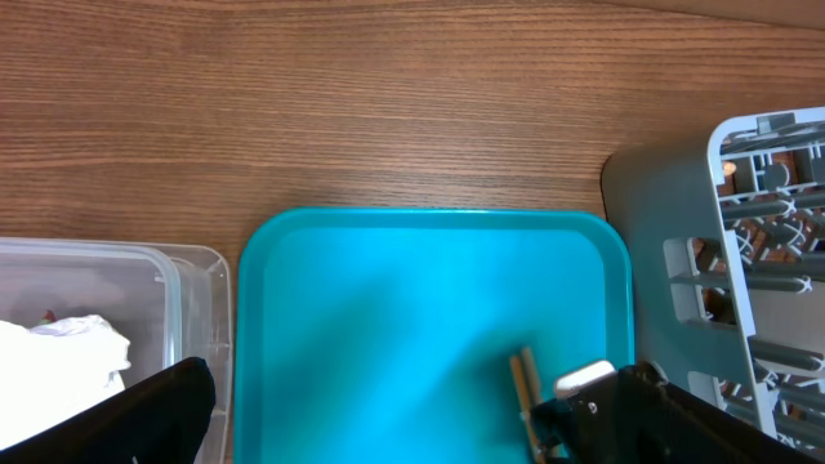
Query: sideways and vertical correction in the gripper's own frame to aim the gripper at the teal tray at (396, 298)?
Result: left 1.3cm, then down 11.3cm
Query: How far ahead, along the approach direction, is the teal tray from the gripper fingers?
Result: 19.4cm
